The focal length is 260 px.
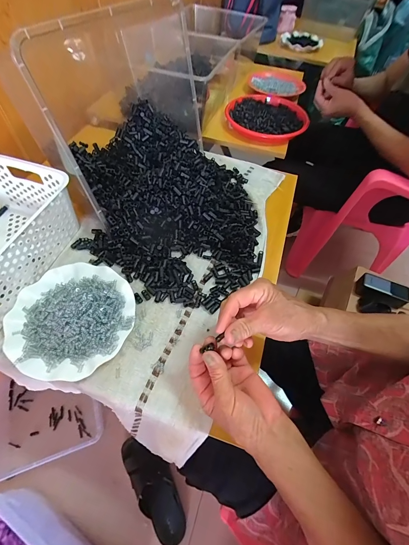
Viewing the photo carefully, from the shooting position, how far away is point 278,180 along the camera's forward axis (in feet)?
2.063

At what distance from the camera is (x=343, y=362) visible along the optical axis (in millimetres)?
463

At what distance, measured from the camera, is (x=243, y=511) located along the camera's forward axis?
37.7 centimetres

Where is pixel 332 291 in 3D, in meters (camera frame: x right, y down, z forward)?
(0.464, 0.070, 0.942)

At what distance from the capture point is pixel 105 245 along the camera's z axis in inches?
18.63

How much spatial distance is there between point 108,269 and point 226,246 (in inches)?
8.46

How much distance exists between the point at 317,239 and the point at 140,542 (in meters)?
1.015

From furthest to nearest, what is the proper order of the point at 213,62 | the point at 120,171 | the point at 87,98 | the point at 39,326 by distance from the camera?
1. the point at 213,62
2. the point at 87,98
3. the point at 120,171
4. the point at 39,326

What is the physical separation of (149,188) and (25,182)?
0.732 ft

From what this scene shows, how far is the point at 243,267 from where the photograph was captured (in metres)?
0.480

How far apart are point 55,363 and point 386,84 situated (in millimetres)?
1120

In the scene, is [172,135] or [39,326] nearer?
[39,326]

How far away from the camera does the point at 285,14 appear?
1204mm

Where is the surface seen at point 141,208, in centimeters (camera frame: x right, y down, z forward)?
(-12.0, -12.1, 49.4)

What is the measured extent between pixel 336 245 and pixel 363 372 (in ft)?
2.769

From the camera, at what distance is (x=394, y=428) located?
291 millimetres

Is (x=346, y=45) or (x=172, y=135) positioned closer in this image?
(x=172, y=135)

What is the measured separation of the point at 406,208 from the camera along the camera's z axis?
797 mm

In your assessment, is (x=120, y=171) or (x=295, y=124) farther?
(x=295, y=124)

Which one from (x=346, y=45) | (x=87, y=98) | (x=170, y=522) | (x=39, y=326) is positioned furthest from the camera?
(x=346, y=45)

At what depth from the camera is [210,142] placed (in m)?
0.738

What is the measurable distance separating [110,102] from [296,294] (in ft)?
2.995

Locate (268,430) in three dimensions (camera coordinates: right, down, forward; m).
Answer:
(0.071, 0.175, 0.287)
